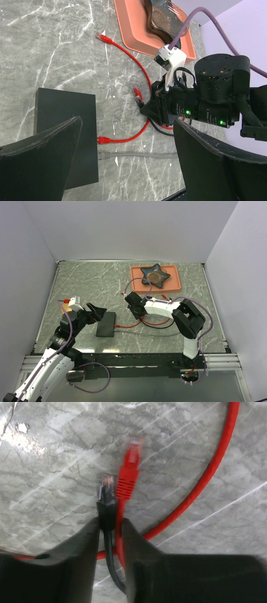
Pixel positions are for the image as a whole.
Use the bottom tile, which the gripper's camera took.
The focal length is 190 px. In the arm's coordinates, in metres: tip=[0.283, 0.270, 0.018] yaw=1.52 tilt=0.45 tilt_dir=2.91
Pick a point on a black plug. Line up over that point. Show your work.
Black plug: pixel (106, 500)
Going straight down, the gripper lands at: (110, 522)
Offset right in the picture ≈ -0.002 m
Offset up in the picture ≈ 0.022 m
Picture right, in the arm's axes = (cos(yaw), sin(yaw)) = (cos(1.52), sin(1.52)) = (0.051, 0.999)
Picture up, in the arm's axes = (-sin(yaw), cos(yaw)) = (-0.999, 0.051)
Move = offset right × picture right + offset up × picture up = -0.002 × (0.051, 0.999) + 0.022 × (-0.999, 0.051) = (-0.022, -0.001) m
New position = tip + move = (0.283, 0.270) + (-0.022, -0.001) = (0.261, 0.269) m
Distance to move = √((-0.022)² + (-0.001)²) = 0.022 m
Lined up to begin with (within 0.02 m)? 0.022 ≥ 0.02, so no
